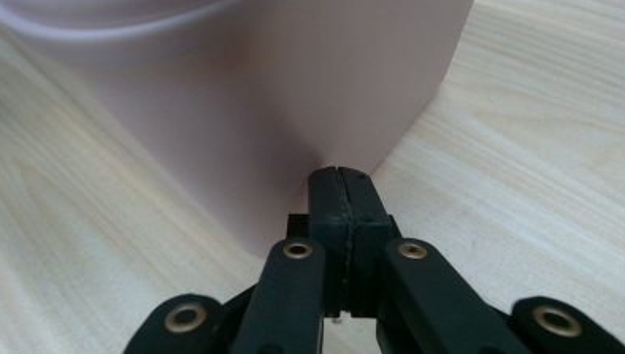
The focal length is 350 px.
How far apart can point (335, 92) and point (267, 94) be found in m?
0.022

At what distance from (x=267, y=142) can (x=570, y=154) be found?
6.52 inches

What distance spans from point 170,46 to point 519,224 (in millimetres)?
160

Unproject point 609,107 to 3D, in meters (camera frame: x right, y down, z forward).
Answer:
(0.156, -0.037, 0.182)

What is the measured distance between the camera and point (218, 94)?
0.061 metres

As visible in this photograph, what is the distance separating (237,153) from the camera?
76mm

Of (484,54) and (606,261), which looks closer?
(606,261)

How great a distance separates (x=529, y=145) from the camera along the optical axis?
0.574ft

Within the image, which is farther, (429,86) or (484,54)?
(484,54)

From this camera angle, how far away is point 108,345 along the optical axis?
14.2 cm

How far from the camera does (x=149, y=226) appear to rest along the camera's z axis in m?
0.168

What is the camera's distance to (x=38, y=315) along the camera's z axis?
0.493 ft

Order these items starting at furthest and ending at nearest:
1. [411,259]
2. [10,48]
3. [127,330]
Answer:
[10,48] → [127,330] → [411,259]

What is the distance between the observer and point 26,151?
195mm

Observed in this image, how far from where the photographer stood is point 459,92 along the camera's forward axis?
7.66 inches

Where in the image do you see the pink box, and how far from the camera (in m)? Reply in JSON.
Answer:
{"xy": [287, 78], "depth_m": 0.068}

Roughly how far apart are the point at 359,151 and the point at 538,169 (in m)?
0.099

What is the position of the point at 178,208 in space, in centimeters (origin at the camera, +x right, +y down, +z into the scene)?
(-6.7, 1.6, 17.2)
